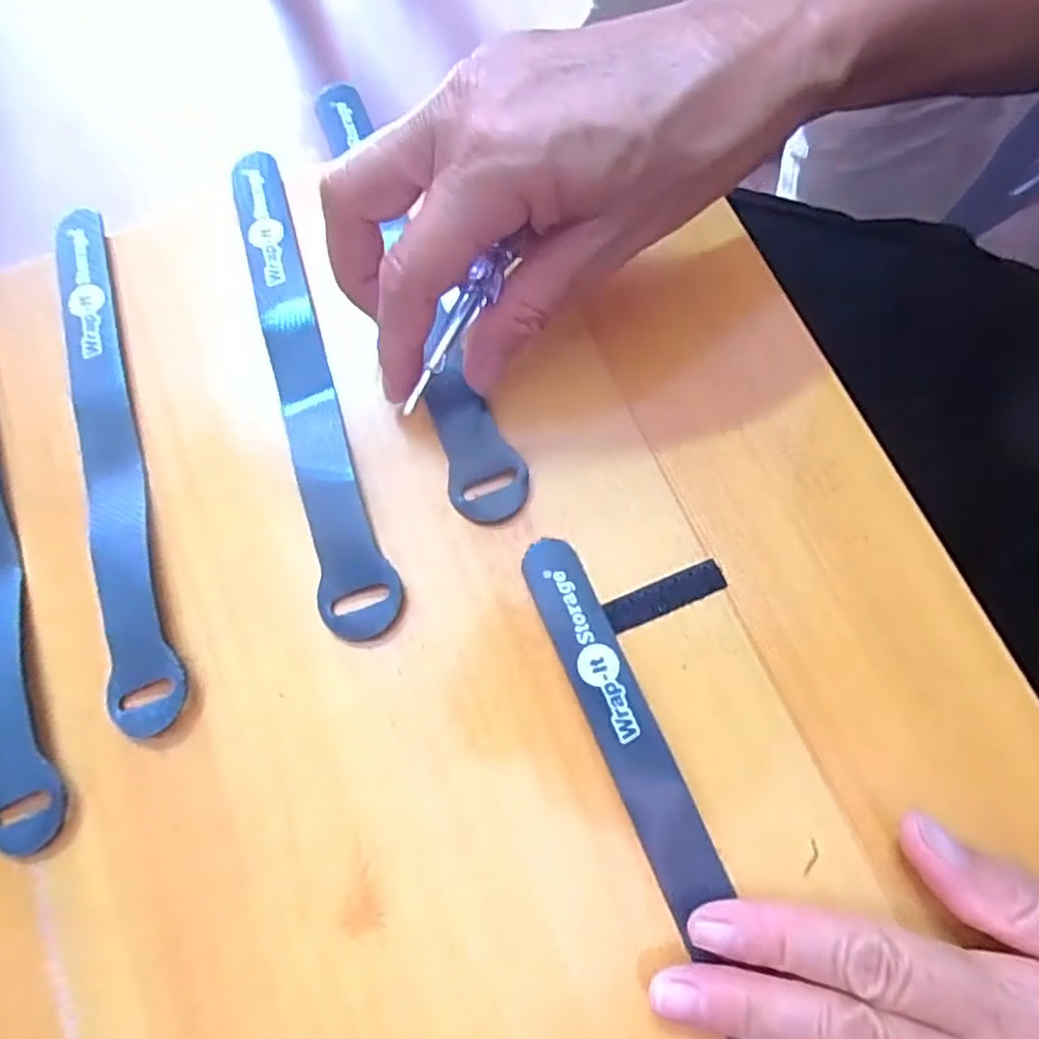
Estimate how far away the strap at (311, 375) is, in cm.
23.9
